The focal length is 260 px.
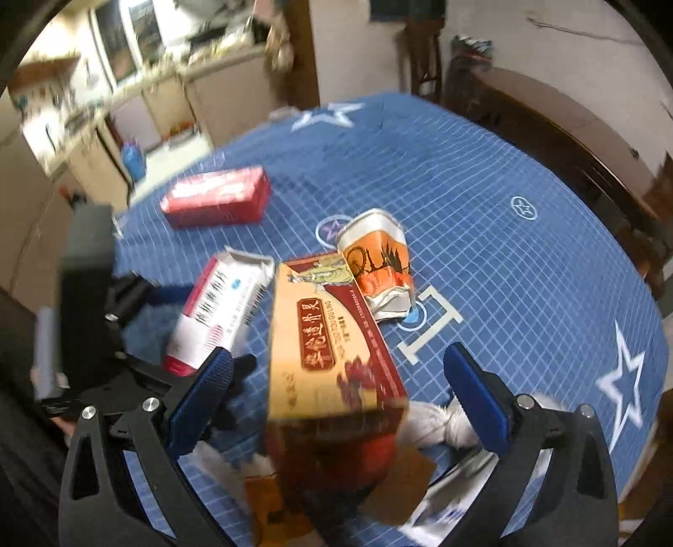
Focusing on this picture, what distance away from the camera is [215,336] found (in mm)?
192

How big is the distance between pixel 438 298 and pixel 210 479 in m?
0.250

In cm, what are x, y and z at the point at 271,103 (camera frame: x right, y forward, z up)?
(-41.6, 128.4, 107.8)

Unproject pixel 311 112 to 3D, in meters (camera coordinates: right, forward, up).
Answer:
(-0.052, 0.410, 0.312)

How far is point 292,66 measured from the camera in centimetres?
105.9

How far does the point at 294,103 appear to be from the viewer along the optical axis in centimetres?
131.8

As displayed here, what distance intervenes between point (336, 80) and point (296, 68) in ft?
0.774

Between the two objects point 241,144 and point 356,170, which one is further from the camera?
point 241,144

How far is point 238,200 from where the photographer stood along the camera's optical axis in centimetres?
24.9

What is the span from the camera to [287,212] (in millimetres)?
275

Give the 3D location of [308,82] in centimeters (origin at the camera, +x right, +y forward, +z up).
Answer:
(-16.6, 110.2, 106.6)

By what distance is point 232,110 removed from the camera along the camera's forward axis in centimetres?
116.9

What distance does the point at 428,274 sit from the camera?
0.741ft

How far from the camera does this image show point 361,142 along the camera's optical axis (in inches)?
13.37

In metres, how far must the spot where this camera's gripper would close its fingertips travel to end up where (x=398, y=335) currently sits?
0.085

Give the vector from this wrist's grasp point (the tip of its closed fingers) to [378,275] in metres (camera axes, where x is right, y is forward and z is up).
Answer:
(0.028, 0.060, 0.039)

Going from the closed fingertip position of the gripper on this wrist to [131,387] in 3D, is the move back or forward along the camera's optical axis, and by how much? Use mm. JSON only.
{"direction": "back", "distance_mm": 40}

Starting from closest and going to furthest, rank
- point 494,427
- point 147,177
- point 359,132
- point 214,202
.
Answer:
point 494,427, point 214,202, point 359,132, point 147,177

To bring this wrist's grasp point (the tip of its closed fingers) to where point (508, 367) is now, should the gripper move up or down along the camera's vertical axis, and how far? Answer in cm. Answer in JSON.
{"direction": "down", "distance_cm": 3.9}

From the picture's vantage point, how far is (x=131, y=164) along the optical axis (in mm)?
1499

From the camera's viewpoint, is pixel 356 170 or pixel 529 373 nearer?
pixel 529 373

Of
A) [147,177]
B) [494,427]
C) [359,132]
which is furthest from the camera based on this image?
[147,177]

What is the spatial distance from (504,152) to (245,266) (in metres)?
0.416

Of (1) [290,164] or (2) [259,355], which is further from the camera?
(1) [290,164]

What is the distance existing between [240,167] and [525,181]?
1.386 feet

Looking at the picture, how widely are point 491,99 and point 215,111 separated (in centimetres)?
136.1

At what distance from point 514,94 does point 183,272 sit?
3.234ft
